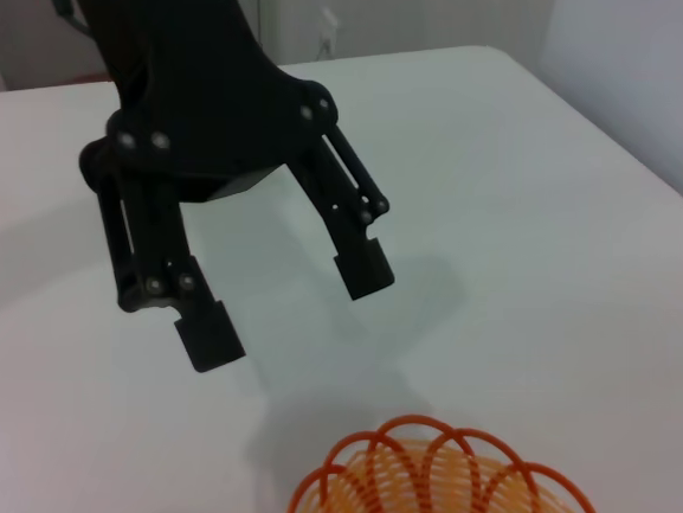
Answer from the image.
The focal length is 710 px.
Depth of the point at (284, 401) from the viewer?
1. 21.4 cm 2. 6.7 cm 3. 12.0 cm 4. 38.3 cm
4
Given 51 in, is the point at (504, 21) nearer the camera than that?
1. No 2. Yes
2
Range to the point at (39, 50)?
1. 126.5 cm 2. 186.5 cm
2
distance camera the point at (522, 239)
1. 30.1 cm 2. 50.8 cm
2
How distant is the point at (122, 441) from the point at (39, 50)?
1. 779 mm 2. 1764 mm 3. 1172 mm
2
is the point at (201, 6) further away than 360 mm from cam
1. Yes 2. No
2
